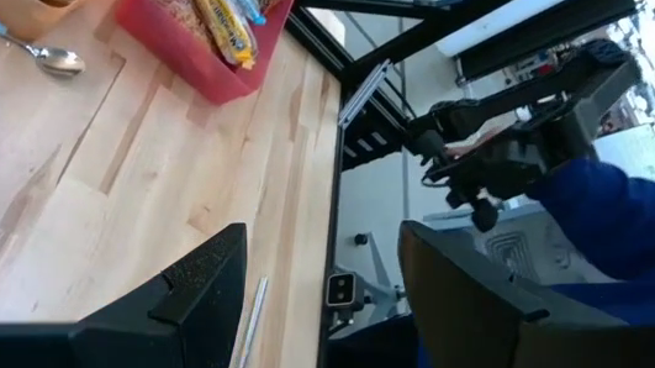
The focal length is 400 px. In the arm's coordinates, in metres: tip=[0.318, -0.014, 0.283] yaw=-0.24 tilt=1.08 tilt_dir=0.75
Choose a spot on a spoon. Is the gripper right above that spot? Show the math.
Spoon: pixel (58, 61)
Spot straight below the gripper: (16, 324)
Error right in the picture ≈ -0.032 m (as if seen from straight overhead; perspective puts the point's pixel right of the landing spot)
Error up in the picture ≈ 0.234 m
Picture right, in the arm's axes = (cos(yaw), sin(yaw)) = (cos(-0.24), sin(-0.24)) = (0.971, -0.238)
Picture up, in the arm's axes = (-sin(yaw), cos(yaw)) = (0.238, 0.971)
Move = error right × picture right + error up × picture up = -0.032 × (0.971, -0.238) + 0.234 × (0.238, 0.971) = (0.025, 0.235) m
New position = tip + move = (0.318, -0.014) + (0.025, 0.235) = (0.343, 0.221) m
Length of the move = √(0.025² + 0.235²) = 0.236 m
Lined up (within 0.02 m)? 0.236 ≥ 0.02, so no
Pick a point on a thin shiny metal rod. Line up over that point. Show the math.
Thin shiny metal rod: pixel (264, 280)
Spot straight below the gripper: (16, 324)
Error right in the picture ≈ 0.249 m
Error up in the picture ≈ 0.070 m
Picture right, in the arm's axes = (cos(yaw), sin(yaw)) = (cos(-0.24), sin(-0.24)) = (0.971, -0.238)
Picture up, in the arm's axes = (-sin(yaw), cos(yaw)) = (0.238, 0.971)
Move = error right × picture right + error up × picture up = 0.249 × (0.971, -0.238) + 0.070 × (0.238, 0.971) = (0.258, 0.009) m
New position = tip + move = (0.318, -0.014) + (0.258, 0.009) = (0.576, -0.005) m
Length of the move = √(0.258² + 0.009²) = 0.258 m
Lined up before the move (within 0.02 m)? 0.258 ≥ 0.02, so no
